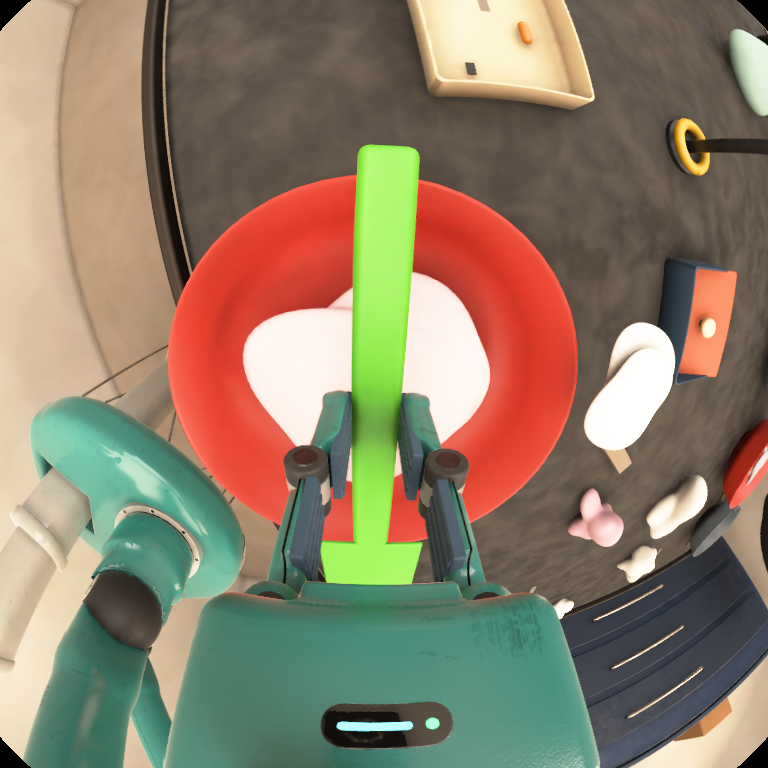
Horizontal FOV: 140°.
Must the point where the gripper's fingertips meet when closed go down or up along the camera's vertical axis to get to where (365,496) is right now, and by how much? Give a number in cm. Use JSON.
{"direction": "down", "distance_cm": 3.9}

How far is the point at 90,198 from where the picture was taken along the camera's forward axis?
728 millimetres

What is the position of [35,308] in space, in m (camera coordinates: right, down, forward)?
(-1.380, -0.299, 0.659)

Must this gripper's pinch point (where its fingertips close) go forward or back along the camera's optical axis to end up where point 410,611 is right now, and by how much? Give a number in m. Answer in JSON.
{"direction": "back", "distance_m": 0.089}

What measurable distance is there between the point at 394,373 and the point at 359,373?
1.4cm

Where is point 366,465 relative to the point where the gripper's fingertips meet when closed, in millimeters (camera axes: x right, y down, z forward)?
(-5, 19, 16)

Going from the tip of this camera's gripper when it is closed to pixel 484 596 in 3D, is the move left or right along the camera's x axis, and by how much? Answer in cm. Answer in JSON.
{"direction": "right", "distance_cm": 2.6}

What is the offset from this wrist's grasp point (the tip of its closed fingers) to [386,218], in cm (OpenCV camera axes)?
(0.5, -7.9, -3.6)

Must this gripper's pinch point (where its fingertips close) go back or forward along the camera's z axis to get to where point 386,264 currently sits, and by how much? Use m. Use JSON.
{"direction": "back", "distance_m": 0.028}

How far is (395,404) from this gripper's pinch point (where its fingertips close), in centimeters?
1.5

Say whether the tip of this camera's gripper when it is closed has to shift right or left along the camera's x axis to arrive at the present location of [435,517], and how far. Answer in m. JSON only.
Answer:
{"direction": "right", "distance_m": 0.019}

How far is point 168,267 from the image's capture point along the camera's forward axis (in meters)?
0.217

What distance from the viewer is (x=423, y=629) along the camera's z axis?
42mm

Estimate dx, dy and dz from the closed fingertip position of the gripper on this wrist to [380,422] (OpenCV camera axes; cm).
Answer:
(0.2, -0.4, 0.4)

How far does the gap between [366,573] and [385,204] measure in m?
0.229

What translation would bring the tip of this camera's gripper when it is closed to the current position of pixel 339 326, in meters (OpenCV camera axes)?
(-0.024, -0.056, 0.054)

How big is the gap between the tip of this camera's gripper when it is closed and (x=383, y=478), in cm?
3.4

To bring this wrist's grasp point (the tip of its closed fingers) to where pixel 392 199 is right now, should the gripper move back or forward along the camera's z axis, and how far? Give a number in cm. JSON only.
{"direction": "back", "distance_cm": 3.9}

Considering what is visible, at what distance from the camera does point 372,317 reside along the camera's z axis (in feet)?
0.382
